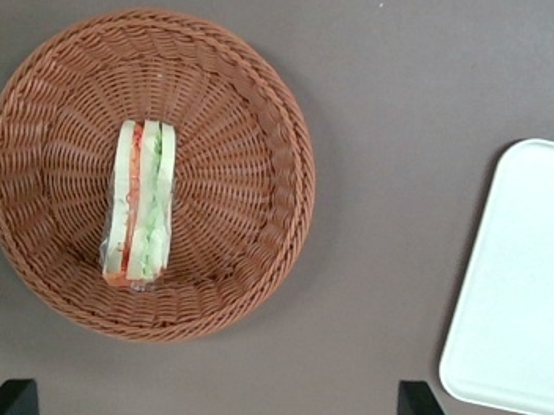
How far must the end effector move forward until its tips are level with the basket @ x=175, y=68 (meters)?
0.414m
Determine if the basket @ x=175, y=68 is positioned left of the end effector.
yes
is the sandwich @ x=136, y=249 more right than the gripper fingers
no
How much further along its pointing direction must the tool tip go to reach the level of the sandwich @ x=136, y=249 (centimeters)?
31.9cm
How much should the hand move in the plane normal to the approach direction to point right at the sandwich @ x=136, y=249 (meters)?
left by 0.091m; down by 0.045m
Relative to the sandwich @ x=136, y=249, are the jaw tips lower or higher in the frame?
lower
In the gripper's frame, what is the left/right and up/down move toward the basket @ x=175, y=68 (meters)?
left by 0.070m; up by 0.099m
